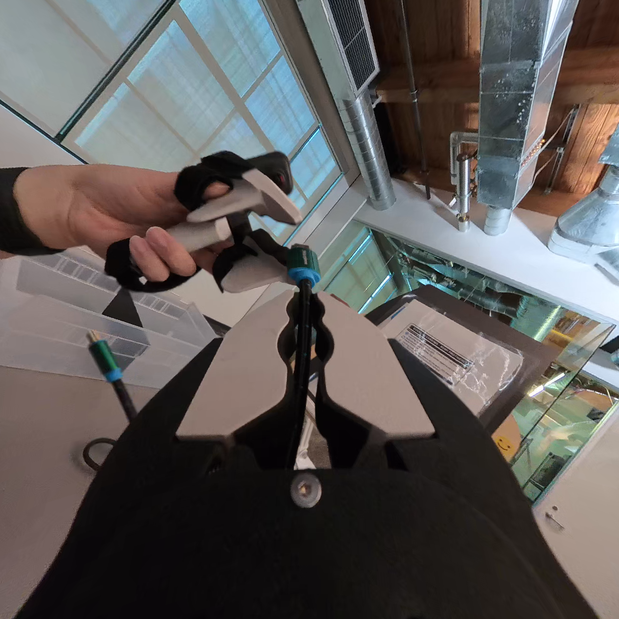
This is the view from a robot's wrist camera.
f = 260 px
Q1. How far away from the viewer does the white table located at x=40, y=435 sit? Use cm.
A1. Close to 25.9 cm.

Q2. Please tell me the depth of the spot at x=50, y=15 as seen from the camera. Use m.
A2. 1.655 m.

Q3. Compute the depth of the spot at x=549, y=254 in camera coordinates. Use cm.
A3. 239.5 cm or so.

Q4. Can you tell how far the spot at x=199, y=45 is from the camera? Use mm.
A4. 2147 mm.

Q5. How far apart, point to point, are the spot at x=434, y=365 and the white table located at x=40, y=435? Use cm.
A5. They're about 52.1 cm apart.

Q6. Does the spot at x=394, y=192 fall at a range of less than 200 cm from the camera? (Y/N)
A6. N

